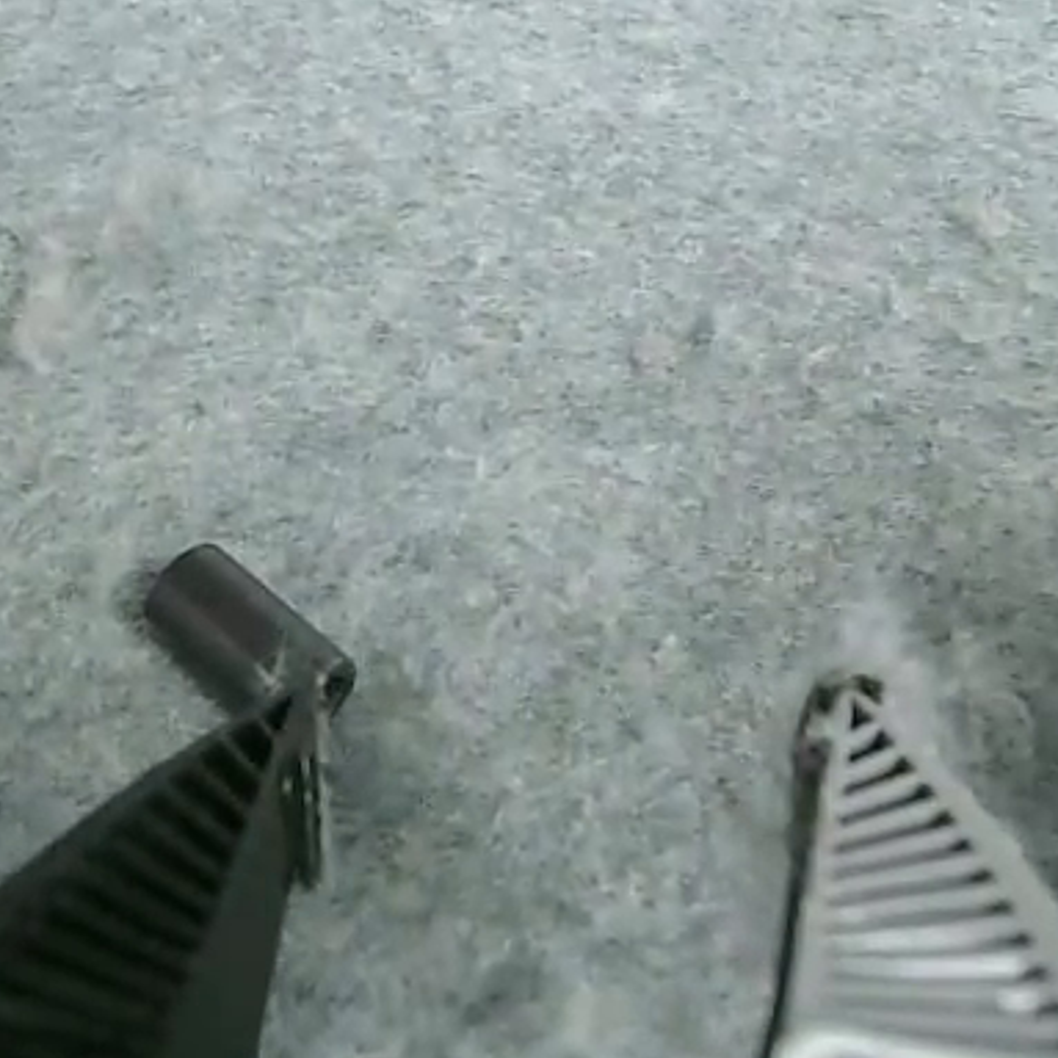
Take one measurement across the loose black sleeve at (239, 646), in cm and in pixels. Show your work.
True size ≈ 1.9 cm
Opposite edges: (204, 687), (280, 600)
Size in pixels = √((280 − 204)² + (687 − 600)²) = 116 px
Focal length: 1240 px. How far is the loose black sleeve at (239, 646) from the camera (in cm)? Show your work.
Depth = focal length × true size ÷ size in pixels = 1240 × 1.9 ÷ 116 = 20.3 cm
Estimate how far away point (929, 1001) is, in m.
0.085
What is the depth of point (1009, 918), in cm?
9.1
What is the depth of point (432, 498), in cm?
23.6
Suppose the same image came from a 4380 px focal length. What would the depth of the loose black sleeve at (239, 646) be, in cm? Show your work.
Depth = focal length × true size ÷ size in pixels = 4380 × 1.9 ÷ 116 = 71.7 cm
